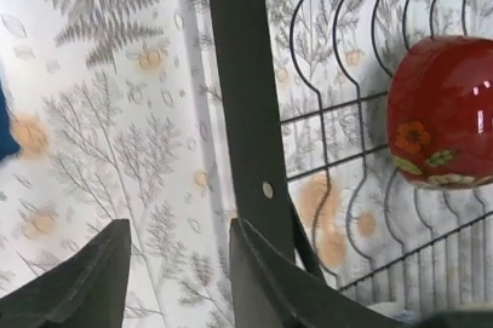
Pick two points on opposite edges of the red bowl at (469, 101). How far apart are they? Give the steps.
Real size ≈ 9.9 cm
Edge pixels: (471, 38), (471, 185)
Size in the image = 185 - 38 = 147 px
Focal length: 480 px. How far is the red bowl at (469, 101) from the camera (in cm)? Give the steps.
Depth = focal length · real size / size in the image = 480 · 9.9 / 147 = 32.3 cm
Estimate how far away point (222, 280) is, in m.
0.310
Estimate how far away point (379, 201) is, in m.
0.372
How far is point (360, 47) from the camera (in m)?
0.344
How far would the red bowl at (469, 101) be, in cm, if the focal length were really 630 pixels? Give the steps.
Depth = focal length · real size / size in the image = 630 · 9.9 / 147 = 42.4 cm
